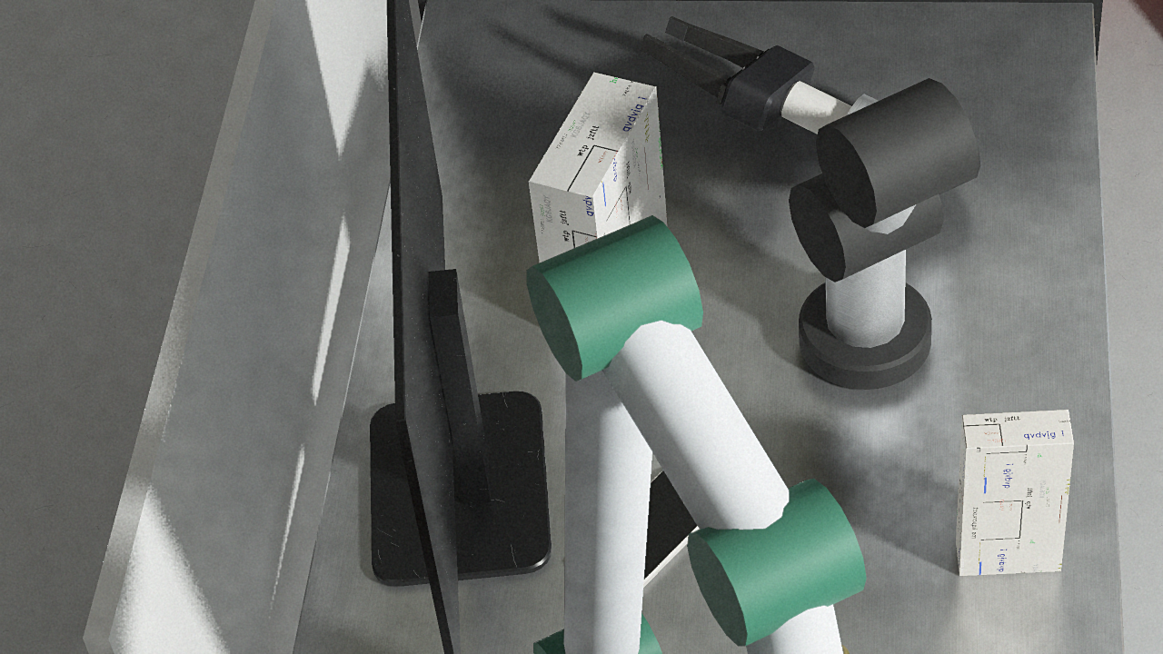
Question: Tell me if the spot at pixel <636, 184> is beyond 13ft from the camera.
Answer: No.

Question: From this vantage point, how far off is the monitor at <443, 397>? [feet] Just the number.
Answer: 7.7

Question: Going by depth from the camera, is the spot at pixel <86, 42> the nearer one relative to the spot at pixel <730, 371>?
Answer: No.

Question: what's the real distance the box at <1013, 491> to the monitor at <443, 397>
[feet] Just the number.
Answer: 1.7

